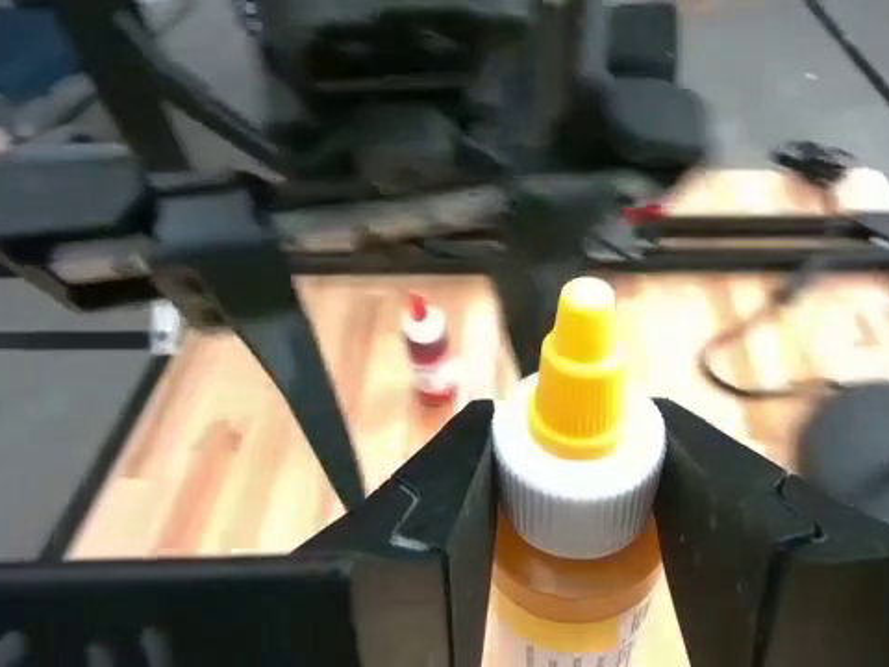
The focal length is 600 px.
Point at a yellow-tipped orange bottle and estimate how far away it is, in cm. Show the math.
Location: (578, 425)
Edges: (499, 471), (658, 475)
Apparent size = √((658 − 499)² + (475 − 471)²) = 159 px
True size ≈ 2.4 cm
Depth = focal length × true size / apparent size = 600 × 2.4 / 159 = 9.1 cm
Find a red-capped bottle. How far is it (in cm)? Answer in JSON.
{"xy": [423, 323], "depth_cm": 45.9}
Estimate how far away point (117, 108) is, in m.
0.50
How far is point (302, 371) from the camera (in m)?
0.15
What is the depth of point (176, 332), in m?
0.58
